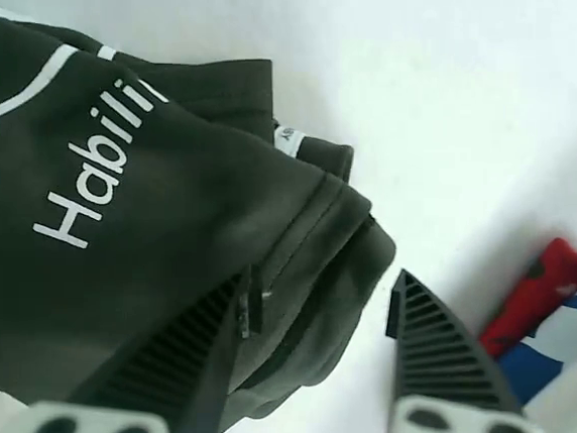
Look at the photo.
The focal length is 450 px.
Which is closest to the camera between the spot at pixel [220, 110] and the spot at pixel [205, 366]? spot at pixel [205, 366]
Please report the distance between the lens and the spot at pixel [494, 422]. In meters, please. 0.07
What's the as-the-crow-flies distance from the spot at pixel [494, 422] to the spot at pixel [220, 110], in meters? 0.12
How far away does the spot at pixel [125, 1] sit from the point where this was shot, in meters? 0.16
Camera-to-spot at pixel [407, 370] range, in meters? 0.09
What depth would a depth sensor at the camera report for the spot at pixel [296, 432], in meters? 0.22
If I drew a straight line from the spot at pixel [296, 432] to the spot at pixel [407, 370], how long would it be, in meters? 0.15
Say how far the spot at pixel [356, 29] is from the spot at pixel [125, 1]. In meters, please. 0.08
